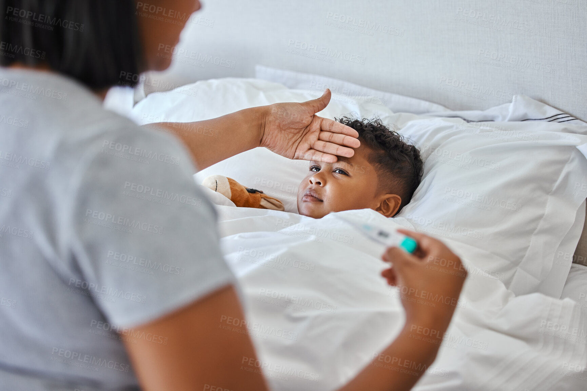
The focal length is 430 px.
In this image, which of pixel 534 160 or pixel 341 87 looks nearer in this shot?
pixel 534 160

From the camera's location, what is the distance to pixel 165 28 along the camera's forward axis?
47cm

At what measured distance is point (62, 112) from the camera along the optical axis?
37 centimetres

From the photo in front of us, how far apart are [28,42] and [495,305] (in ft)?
2.53

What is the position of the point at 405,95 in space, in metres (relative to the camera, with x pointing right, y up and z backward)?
(0.39, 0.35, -1.50)

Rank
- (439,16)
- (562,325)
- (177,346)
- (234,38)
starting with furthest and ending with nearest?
(234,38) > (439,16) > (562,325) > (177,346)

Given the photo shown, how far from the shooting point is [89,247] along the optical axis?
346 mm

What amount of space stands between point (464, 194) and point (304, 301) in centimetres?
52

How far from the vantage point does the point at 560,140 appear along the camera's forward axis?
1.02 m

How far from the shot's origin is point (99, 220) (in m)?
0.34

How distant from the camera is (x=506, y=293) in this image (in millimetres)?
791

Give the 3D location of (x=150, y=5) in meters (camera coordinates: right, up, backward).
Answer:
(-0.15, 0.19, -0.44)

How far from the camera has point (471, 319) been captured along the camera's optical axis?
0.72m

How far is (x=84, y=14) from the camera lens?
0.38 meters

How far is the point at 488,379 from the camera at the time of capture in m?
0.66

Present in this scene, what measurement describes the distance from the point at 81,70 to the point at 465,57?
1.26 m

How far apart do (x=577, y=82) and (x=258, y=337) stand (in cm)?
115

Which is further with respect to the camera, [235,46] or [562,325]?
[235,46]

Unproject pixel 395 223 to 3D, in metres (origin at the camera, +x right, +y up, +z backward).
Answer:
(0.22, -0.06, -0.91)

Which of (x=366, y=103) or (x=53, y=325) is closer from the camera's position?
(x=53, y=325)

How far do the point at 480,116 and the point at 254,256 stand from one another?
92 cm

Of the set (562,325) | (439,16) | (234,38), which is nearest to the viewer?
(562,325)

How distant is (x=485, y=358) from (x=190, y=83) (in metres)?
1.66
